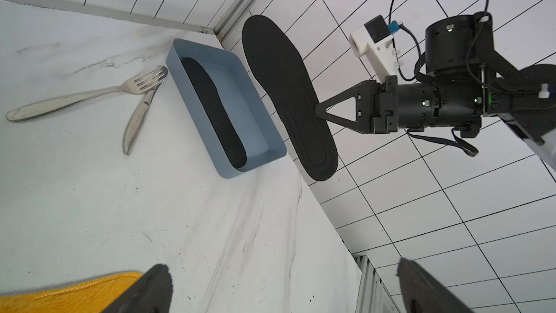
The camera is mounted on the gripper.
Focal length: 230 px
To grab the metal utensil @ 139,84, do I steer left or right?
Left
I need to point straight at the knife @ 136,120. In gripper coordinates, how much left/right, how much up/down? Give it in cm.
20.7 centimetres left; 4.3 centimetres down
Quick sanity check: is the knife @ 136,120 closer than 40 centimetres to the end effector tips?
Yes
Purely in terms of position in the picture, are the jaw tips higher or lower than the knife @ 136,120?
Lower
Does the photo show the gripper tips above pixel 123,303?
Yes
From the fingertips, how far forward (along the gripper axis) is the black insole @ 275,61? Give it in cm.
Approximately 24.6 centimetres
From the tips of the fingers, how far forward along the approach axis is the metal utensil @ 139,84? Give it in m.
Approximately 0.305 metres
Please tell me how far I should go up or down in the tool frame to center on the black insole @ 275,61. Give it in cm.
3.7 centimetres up
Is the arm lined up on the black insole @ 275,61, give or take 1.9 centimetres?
No
